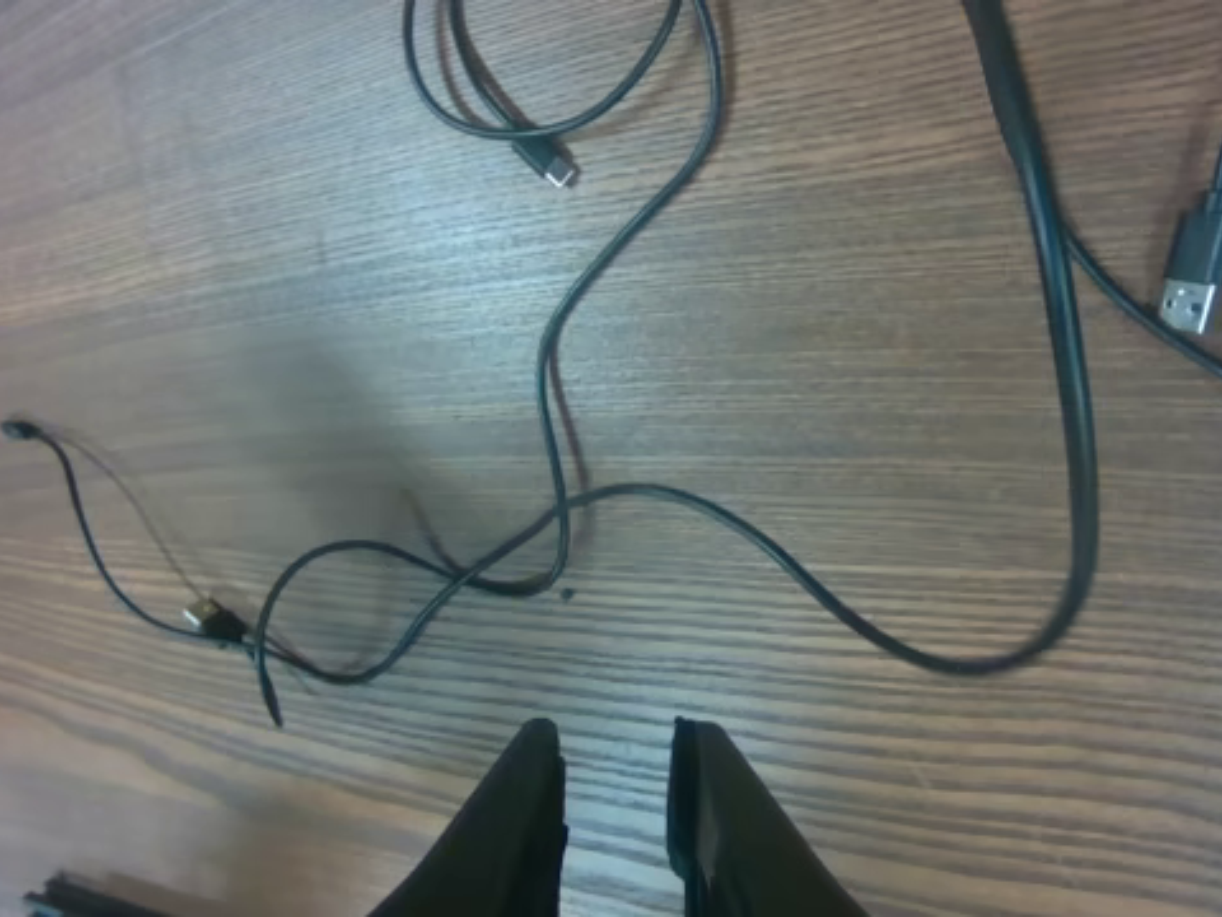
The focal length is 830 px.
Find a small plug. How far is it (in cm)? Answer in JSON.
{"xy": [1202, 258], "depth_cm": 20.5}
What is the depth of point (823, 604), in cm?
27.2
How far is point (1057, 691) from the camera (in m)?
0.245
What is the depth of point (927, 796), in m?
0.269
